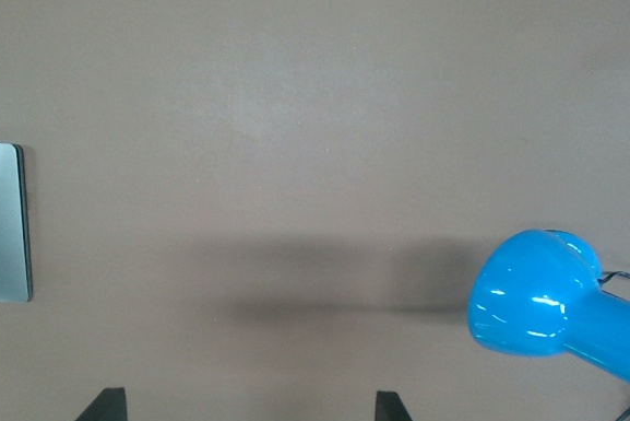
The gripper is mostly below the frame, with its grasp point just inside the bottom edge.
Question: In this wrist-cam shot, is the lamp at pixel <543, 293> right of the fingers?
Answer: yes

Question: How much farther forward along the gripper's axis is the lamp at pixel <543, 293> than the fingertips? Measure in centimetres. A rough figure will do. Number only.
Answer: 16

